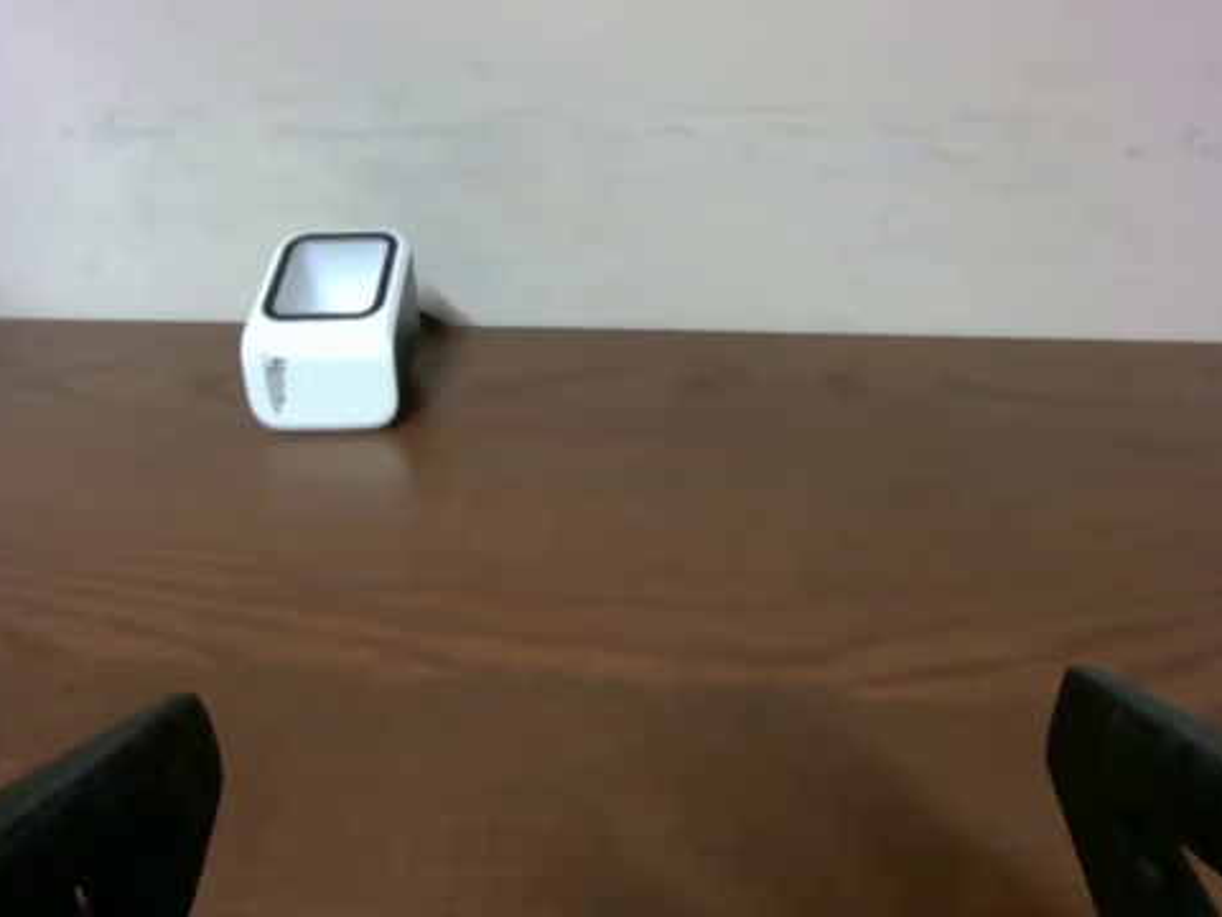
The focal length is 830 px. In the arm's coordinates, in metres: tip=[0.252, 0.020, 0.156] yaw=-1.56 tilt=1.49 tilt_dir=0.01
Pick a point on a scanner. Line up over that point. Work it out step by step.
Scanner: at (329, 332)
Going straight down, the gripper lands: below the image
Offset right in the image ≈ -0.164 m
Offset up in the image ≈ 0.366 m
Image right, in the arm's axes = (cos(yaw), sin(yaw)) = (cos(-1.56), sin(-1.56)) = (0.011, -1.000)
Image up, in the arm's axes = (-sin(yaw), cos(yaw)) = (1.000, 0.011)
Move = offset right * image right + offset up * image up = -0.164 * (0.011, -1.000) + 0.366 * (1.000, 0.011) = (0.364, 0.168) m
Target = tip + move = (0.252, 0.020) + (0.364, 0.168) = (0.616, 0.188) m
Length of the move = sqrt(0.364^2 + 0.168^2) = 0.401 m
Lined up before the move (within 0.02 m)? 0.401 >= 0.02, so no
